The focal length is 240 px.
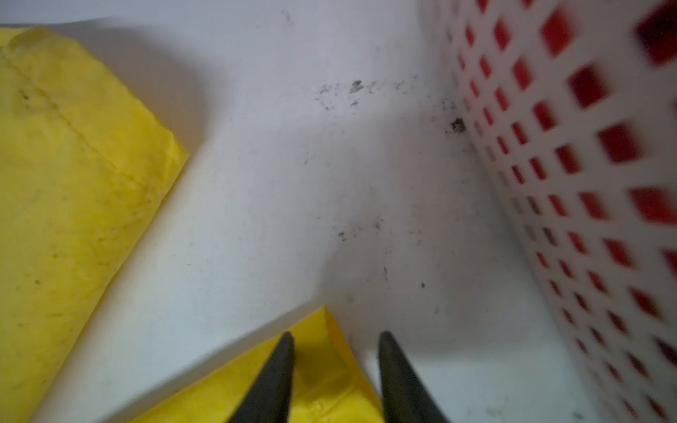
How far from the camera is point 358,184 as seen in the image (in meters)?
0.119

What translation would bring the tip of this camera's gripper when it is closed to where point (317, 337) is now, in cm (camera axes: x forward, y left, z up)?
(0.6, 0.7, -0.1)

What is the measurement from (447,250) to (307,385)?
3.25 inches

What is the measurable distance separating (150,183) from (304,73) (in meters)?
0.088

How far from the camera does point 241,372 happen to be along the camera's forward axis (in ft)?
0.335

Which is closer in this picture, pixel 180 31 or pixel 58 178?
pixel 58 178

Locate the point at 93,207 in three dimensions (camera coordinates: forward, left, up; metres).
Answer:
(0.094, 0.096, 0.000)

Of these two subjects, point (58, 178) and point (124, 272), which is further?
point (124, 272)

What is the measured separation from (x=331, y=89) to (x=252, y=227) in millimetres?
78

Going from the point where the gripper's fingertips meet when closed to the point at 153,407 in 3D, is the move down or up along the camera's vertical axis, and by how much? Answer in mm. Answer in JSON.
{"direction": "down", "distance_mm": 35}

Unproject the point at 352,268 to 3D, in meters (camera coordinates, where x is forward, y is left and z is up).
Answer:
(0.115, -0.007, -0.027)

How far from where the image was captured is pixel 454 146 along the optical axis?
0.118 m

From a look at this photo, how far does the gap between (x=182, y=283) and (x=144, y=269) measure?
0.022 metres

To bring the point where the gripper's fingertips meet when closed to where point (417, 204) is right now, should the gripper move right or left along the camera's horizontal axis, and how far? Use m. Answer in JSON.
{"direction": "right", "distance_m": 0.040}

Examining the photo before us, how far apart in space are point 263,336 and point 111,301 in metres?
0.080

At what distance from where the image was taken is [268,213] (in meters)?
0.120

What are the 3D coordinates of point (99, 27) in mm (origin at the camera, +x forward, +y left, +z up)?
(136, 136, 97)

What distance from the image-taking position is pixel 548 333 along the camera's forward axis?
0.352 ft

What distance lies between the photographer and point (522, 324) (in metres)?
0.108

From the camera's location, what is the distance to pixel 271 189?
121mm

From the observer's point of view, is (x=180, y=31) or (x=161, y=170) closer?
(x=161, y=170)

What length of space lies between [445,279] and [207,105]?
147mm

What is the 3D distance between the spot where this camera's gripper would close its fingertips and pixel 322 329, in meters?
0.009

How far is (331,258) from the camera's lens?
0.116 meters

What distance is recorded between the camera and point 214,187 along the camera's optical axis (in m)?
0.122
